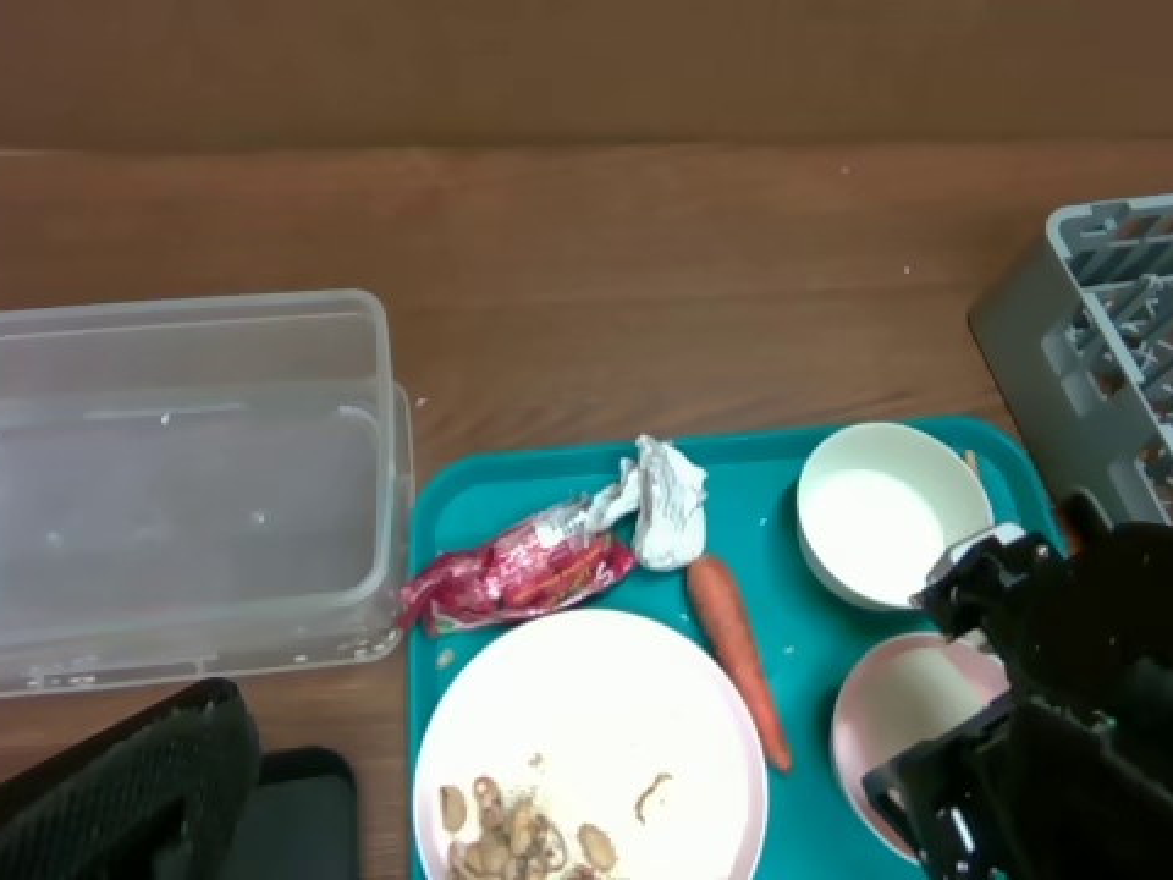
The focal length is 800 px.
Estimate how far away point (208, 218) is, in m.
0.60
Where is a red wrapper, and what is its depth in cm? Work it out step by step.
Pixel: (502, 583)
Opposite edges: (399, 623), (611, 535)
Span in the image = √((611 − 399)² + (623 − 535)²) = 230 px
Actual span ≈ 13.2 cm
Depth = focal length × actual span / span in the image = 800 × 13.2 / 230 = 45.9 cm
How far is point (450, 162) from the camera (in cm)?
64.6
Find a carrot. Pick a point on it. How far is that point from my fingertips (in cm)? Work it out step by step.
Where the fingertips would meet: pixel (624, 723), depth ≈ 9.5 cm
Carrot: pixel (709, 578), depth ≈ 47.0 cm
Ahead = object depth − fingertip depth = 47.0 − 9.5 = 37.5 cm
Right of the fingertips ≈ 4.6 cm
Down from the fingertips ≈ 4.6 cm
Total distance = √(ahead² + right² + down²) = √(37.5² + 4.6² + 4.6²) = 38.1 cm
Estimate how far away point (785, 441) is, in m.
0.53
